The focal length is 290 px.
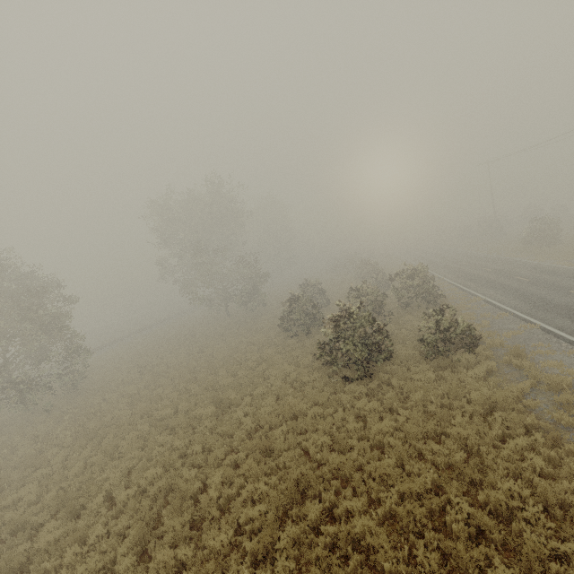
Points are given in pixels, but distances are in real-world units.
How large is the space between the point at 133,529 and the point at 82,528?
170 centimetres

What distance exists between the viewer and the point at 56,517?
992 cm

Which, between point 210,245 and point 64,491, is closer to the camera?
point 64,491

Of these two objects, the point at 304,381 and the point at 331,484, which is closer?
the point at 331,484

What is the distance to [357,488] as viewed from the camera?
7.97 meters

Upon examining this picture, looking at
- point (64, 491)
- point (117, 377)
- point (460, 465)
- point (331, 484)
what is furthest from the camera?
point (117, 377)

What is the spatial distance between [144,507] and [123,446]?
17.0 ft

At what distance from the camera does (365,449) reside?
928 centimetres

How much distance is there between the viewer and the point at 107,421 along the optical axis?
53.0 ft

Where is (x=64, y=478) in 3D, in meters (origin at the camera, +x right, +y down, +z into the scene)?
(-9.29, 7.99, 11.97)

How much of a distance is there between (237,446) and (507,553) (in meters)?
8.56

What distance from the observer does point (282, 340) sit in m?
22.9

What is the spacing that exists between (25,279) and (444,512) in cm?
2841

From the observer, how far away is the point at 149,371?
22.7m

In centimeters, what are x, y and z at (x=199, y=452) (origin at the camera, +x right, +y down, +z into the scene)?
(-358, 677, 1174)

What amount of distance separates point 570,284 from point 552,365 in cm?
1091

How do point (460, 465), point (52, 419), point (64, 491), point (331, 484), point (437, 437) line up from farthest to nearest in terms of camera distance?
point (52, 419), point (64, 491), point (437, 437), point (331, 484), point (460, 465)

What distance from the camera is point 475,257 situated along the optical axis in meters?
34.6

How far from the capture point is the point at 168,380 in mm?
20250

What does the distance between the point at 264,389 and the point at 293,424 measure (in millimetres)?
4616

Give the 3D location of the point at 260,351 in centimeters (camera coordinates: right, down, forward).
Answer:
(-202, 489, 2191)

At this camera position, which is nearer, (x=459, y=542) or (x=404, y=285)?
(x=459, y=542)
